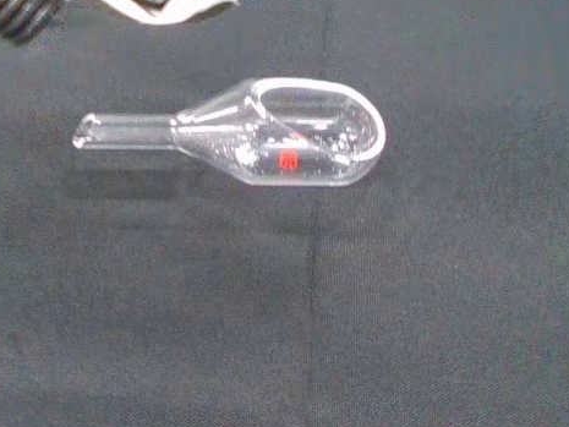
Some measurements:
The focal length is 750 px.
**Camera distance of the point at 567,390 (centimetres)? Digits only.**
22.6

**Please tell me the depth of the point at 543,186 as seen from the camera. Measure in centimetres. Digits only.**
26.9

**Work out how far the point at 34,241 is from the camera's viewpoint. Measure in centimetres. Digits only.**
24.6

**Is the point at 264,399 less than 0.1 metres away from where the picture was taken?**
No

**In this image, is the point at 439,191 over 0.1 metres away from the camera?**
Yes

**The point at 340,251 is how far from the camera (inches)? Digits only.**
9.8

